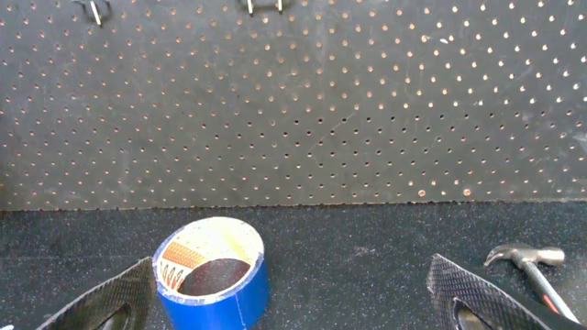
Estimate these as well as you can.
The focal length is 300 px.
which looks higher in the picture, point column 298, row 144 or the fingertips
point column 298, row 144
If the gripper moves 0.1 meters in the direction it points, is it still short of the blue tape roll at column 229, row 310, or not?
no
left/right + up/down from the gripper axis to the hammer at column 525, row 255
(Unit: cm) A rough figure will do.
20 centimeters to the right, 12 centimeters down
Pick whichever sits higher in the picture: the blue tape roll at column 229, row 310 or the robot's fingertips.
the robot's fingertips
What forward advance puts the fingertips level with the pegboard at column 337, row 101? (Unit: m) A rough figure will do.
approximately 0.24 meters
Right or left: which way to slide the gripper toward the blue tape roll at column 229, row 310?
left
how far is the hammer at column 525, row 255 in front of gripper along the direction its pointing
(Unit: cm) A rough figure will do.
approximately 13 centimeters
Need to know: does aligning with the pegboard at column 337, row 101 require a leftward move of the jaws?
no
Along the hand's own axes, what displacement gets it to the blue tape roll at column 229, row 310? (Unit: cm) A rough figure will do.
5 centimeters to the left, 12 centimeters down, 7 centimeters forward
